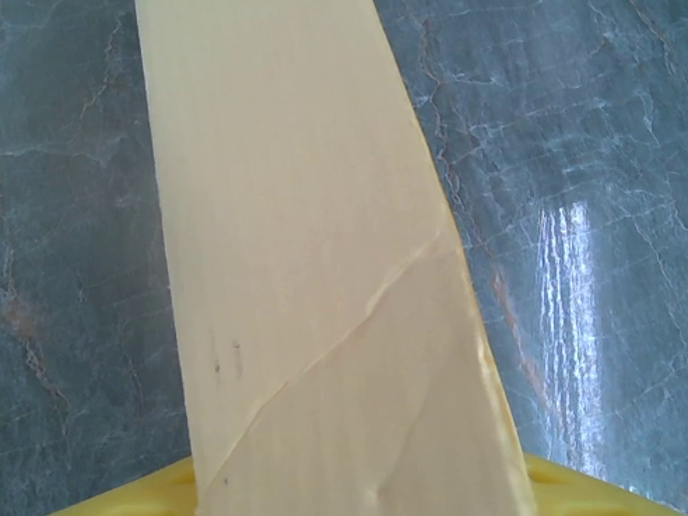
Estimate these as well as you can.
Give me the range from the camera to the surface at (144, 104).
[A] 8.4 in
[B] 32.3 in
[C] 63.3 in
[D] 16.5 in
A
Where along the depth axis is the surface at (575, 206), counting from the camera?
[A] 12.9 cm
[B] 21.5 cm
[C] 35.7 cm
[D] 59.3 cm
B
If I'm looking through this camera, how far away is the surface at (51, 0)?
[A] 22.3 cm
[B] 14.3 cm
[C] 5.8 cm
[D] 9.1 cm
A
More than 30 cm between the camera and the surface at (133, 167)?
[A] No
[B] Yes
A
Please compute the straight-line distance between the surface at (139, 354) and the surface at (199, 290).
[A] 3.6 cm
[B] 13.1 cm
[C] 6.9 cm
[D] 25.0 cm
B
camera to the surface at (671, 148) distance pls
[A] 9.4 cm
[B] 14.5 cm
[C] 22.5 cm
C
